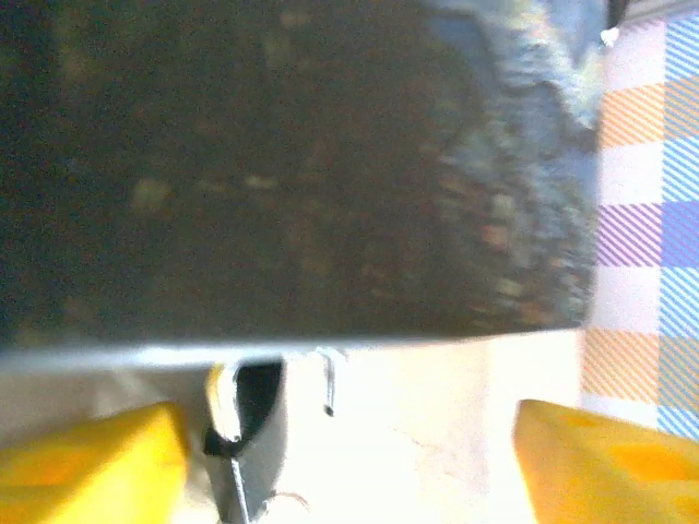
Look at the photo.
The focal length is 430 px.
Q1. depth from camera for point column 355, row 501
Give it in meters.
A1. about 0.161 m

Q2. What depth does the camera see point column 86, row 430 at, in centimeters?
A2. about 7.1 cm

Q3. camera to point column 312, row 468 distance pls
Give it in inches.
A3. about 5.6 in

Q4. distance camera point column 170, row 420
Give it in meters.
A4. about 0.081 m

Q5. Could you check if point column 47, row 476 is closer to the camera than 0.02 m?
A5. no

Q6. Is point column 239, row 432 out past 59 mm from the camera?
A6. yes

